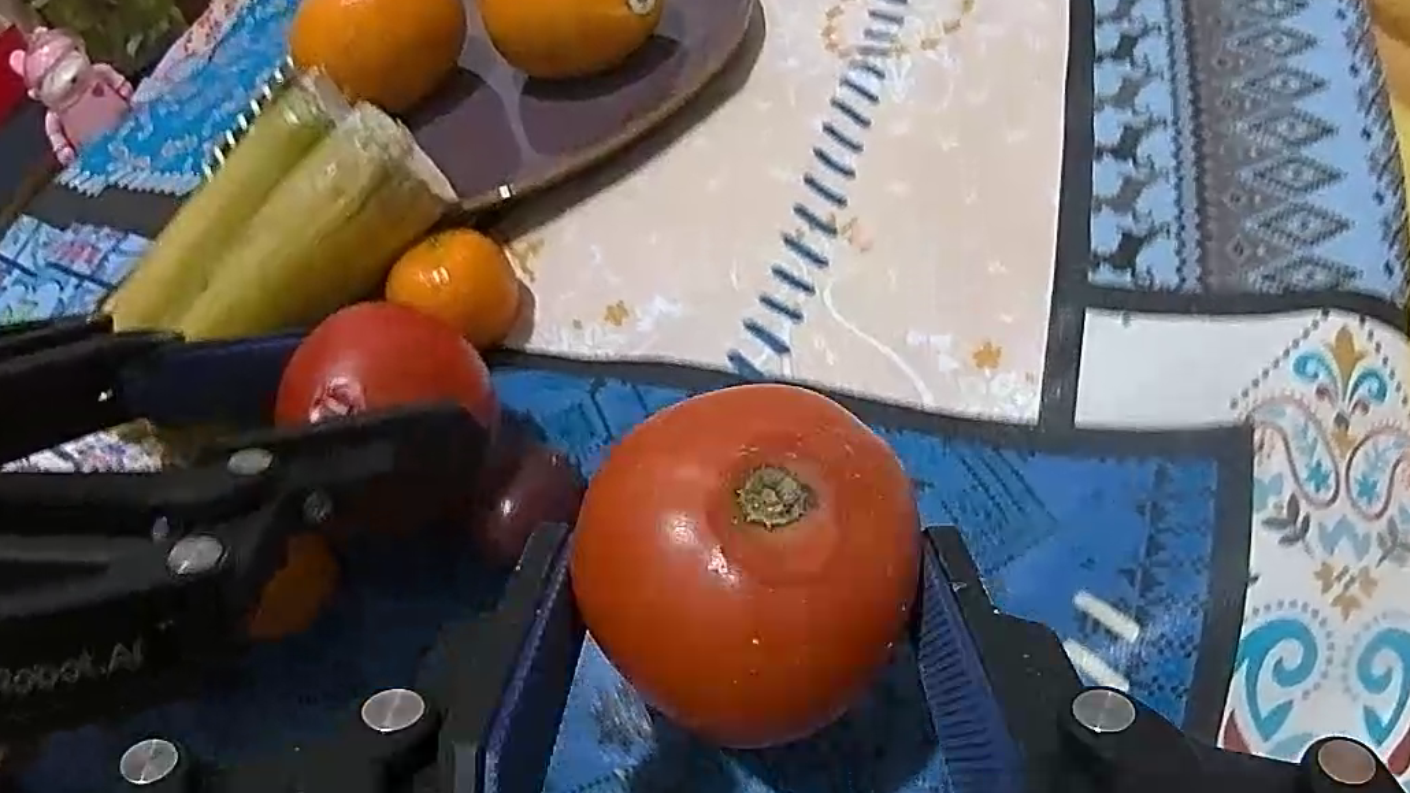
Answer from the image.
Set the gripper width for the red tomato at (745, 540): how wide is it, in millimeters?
Probably around 44 millimeters.
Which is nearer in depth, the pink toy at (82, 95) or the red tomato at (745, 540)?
The red tomato, by the look of it.
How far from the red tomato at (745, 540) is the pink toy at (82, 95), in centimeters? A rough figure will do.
roughly 115 centimeters
